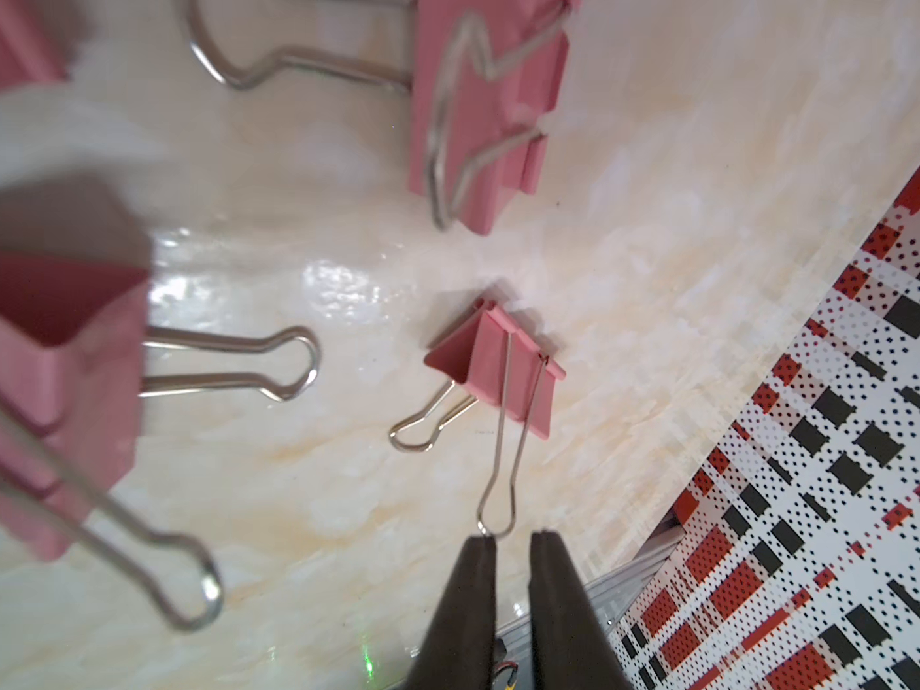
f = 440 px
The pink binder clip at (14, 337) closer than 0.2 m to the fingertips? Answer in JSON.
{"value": true}
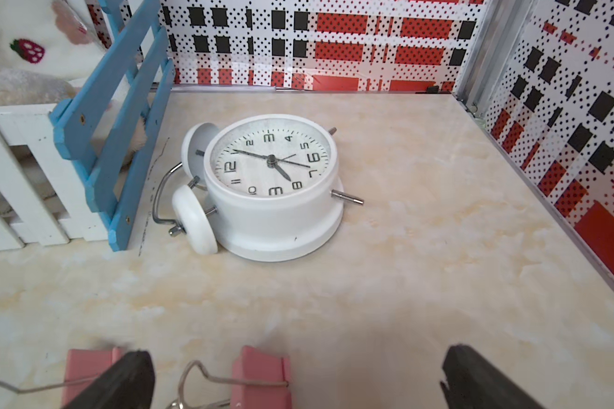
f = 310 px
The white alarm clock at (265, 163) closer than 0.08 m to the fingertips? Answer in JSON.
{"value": false}
